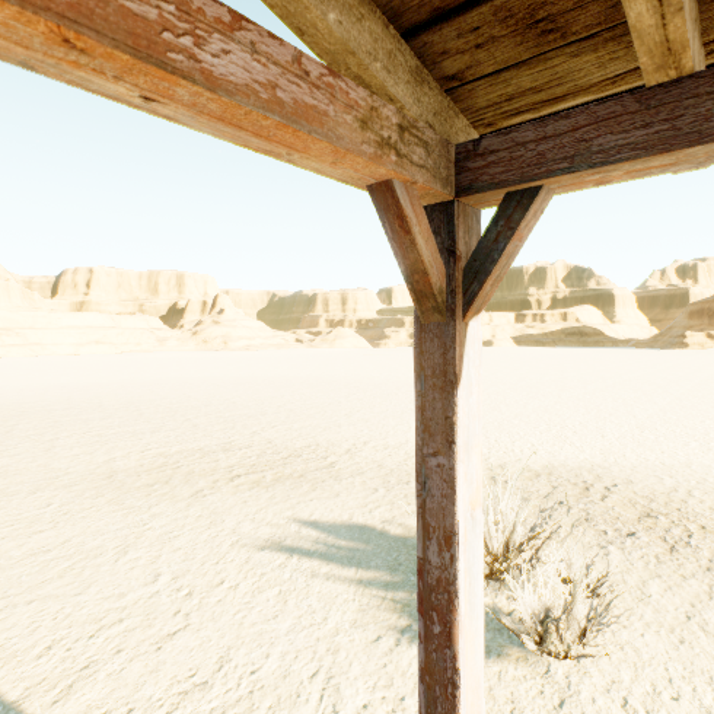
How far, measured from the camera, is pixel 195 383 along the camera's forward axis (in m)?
29.0

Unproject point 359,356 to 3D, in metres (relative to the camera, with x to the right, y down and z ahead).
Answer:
(0.65, -0.05, 70.33)

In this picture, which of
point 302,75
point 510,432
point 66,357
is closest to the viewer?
point 302,75

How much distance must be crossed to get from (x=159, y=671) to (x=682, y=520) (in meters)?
6.58

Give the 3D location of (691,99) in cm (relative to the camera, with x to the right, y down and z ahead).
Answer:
(80, -61, 105)

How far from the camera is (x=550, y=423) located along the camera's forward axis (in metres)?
13.6

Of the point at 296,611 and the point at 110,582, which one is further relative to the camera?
the point at 110,582

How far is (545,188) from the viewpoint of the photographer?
1360 mm

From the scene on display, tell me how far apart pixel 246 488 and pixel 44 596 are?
354cm

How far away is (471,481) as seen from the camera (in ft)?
5.23

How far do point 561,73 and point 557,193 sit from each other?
0.34 meters

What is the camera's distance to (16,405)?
20463 mm

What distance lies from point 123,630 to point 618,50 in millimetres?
5369

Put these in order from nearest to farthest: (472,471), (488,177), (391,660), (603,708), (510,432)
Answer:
(488,177), (472,471), (603,708), (391,660), (510,432)

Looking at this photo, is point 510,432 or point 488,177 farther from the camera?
point 510,432

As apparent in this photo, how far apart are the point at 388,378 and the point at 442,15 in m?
29.6

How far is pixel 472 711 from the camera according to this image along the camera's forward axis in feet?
5.28

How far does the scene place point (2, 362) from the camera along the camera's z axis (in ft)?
212

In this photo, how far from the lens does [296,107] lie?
3.37ft

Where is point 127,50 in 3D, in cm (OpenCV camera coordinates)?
(-36, -49, 78)

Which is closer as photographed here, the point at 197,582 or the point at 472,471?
the point at 472,471

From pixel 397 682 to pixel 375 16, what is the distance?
4.07m

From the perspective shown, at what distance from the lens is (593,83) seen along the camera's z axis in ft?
4.46
